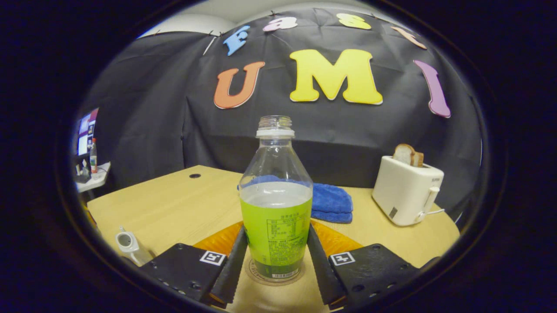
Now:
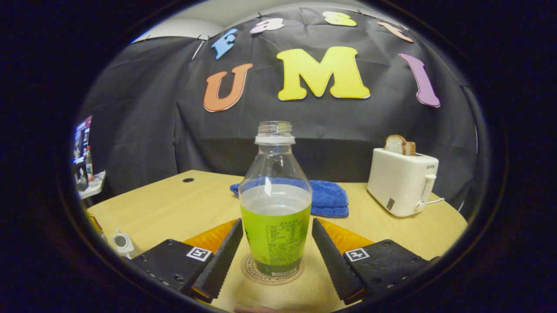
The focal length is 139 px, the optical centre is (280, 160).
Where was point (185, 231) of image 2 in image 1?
[191, 230]
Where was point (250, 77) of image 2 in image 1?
[262, 76]
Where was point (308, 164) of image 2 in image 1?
[316, 167]
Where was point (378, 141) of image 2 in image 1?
[387, 149]
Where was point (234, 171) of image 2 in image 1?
[241, 169]
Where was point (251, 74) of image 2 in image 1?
[263, 73]
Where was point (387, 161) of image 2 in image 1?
[394, 169]
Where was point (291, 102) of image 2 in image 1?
[303, 104]
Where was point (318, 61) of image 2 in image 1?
[332, 63]
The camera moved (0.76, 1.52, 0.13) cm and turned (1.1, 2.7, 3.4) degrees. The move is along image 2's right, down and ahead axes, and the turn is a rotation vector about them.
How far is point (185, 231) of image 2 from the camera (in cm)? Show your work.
Same point in image 1: (191, 230)
Lens distortion: too large to triangulate
Estimated depth ≈ 21.0 cm
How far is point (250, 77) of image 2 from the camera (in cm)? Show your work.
Same point in image 1: (262, 76)
Lens distortion: too large to triangulate
Estimated depth ≈ 55.1 cm
